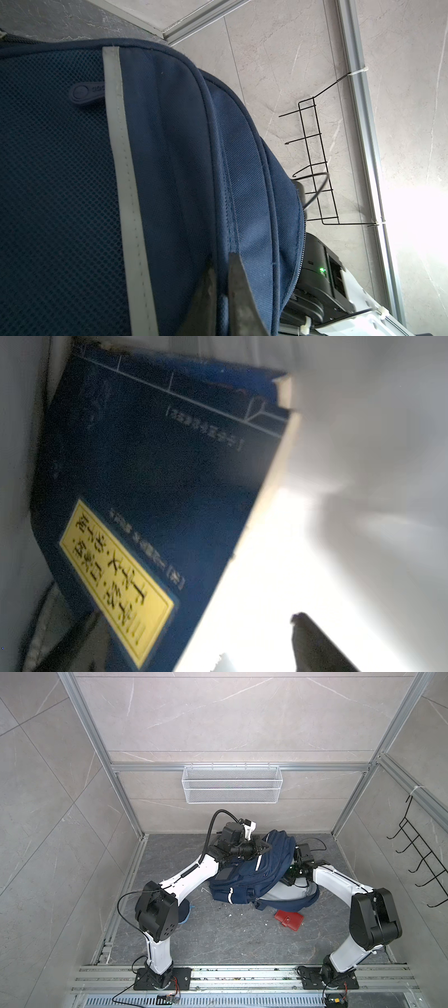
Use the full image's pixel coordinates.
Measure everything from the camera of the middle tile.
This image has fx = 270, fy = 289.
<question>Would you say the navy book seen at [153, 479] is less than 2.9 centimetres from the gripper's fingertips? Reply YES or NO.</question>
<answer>NO</answer>
